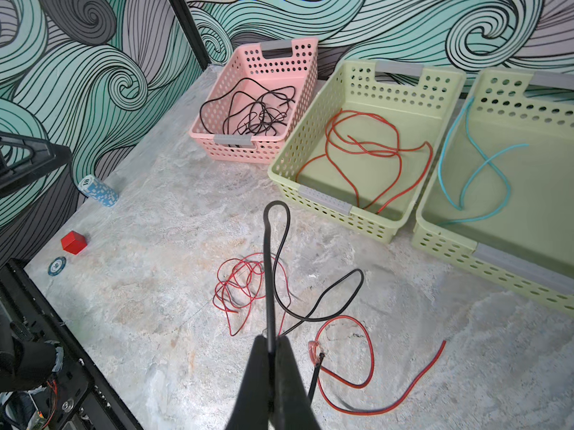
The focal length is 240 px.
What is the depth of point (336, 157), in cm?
46.4
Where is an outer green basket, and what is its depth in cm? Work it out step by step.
Pixel: (535, 248)
Opposite edges: (508, 289), (528, 70)
Size in pixels = sqrt((528 - 508)**2 + (289 - 70)**2) = 220 px
True size ~ 30.1 cm
Depth = focal length * true size / size in pixels = 240 * 30.1 / 220 = 32.8 cm
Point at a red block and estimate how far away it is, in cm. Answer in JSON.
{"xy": [74, 242], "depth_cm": 50.4}
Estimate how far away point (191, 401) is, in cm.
33.4
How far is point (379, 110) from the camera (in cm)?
49.4
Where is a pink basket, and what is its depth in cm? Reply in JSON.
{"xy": [291, 70], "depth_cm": 60.8}
